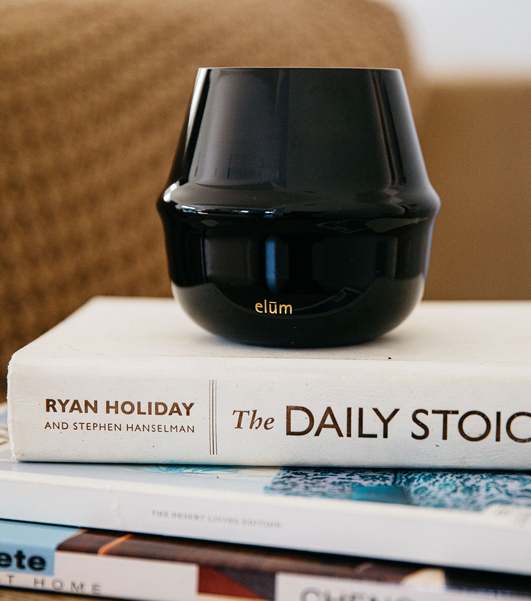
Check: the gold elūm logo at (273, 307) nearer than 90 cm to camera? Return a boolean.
true
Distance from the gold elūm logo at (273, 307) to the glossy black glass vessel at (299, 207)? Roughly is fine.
approx 4 cm
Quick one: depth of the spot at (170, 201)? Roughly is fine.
Looks like 37 cm.
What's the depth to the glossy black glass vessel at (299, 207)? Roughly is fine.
About 35 cm.
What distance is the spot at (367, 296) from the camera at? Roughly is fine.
The spot at (367, 296) sits about 36 cm away.
